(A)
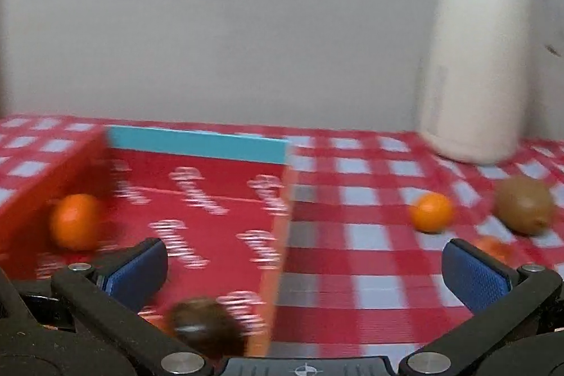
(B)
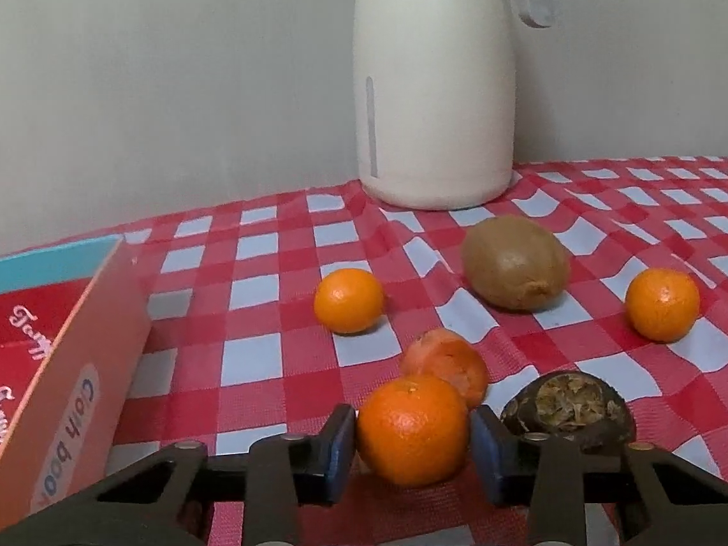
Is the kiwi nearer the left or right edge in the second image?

Right.

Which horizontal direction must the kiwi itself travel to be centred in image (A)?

Left.

